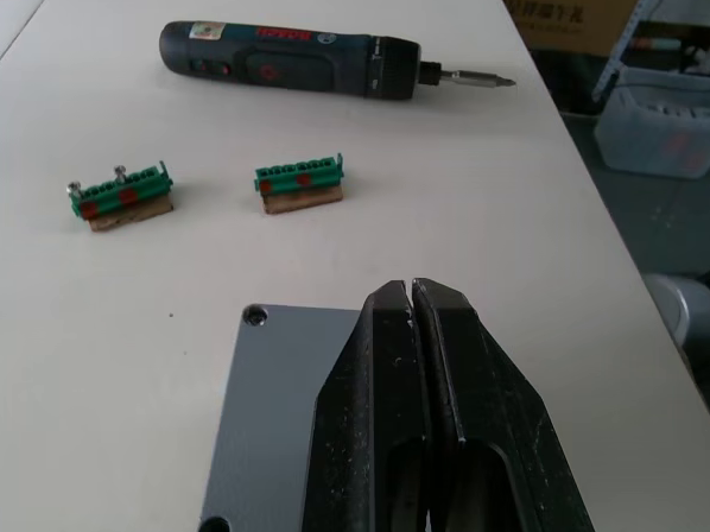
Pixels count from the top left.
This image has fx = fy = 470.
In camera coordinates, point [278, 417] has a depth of 0.140 m.
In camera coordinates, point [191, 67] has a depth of 0.318 m.
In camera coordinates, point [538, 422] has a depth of 0.062 m.
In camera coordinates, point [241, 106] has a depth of 0.317 m.
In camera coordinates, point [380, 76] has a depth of 0.306 m.
